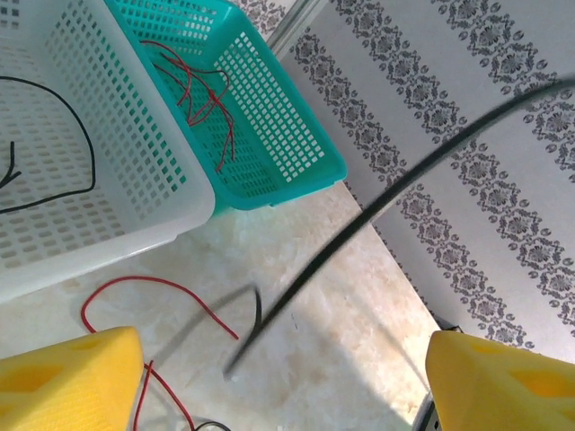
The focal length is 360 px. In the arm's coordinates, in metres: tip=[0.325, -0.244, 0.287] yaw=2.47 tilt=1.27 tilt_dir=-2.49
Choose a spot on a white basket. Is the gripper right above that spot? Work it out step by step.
White basket: at (65, 45)
Going straight down, the gripper lands: below the image
Offset right in the image ~ -0.150 m
Offset up in the image ~ 0.365 m
Image right, in the arm's axes = (cos(yaw), sin(yaw)) = (cos(2.47), sin(2.47)) = (-0.783, 0.622)
Image up, in the arm's axes = (-sin(yaw), cos(yaw)) = (-0.622, -0.783)
Move = offset right * image right + offset up * image up = -0.150 * (-0.783, 0.622) + 0.365 * (-0.622, -0.783) = (-0.110, -0.379) m
Goal = tip + move = (0.325, -0.244) + (-0.110, -0.379) = (0.215, -0.623) m
Length of the move = sqrt((-0.110)**2 + (-0.379)**2) = 0.395 m
Lined up (within 0.02 m)? 0.395 >= 0.02, so no
